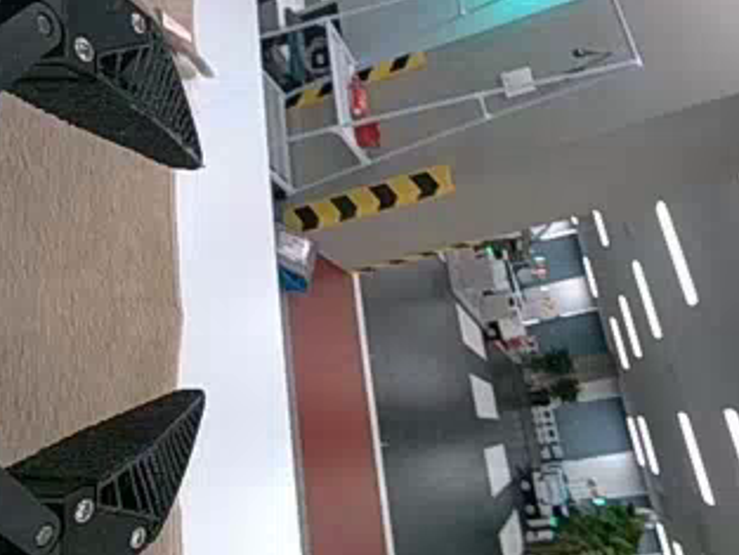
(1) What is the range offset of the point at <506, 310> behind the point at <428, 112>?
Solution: Approximately 6.35 m.
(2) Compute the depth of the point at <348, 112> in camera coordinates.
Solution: Looks like 2.07 m.
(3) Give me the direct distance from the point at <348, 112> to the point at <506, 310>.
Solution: Estimated: 7.09 m.
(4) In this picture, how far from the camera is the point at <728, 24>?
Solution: Approximately 1.87 m.
